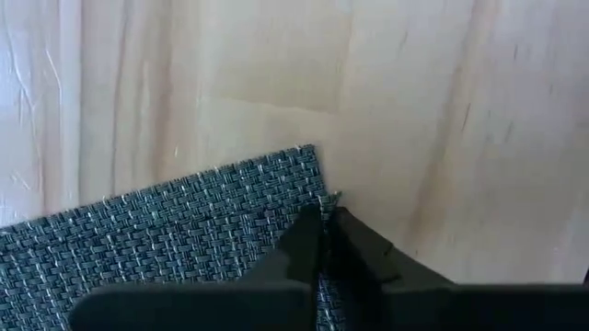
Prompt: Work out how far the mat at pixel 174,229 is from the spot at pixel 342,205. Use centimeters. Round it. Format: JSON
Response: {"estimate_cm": 5}

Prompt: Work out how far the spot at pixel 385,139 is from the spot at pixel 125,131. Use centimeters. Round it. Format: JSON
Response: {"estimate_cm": 8}

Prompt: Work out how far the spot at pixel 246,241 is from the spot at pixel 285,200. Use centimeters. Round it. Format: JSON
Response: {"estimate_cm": 2}

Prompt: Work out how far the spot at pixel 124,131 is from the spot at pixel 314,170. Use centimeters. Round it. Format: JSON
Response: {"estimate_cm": 6}

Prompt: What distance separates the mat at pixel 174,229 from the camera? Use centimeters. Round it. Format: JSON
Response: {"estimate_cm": 9}

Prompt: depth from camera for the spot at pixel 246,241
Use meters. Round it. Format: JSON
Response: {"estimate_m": 0.09}

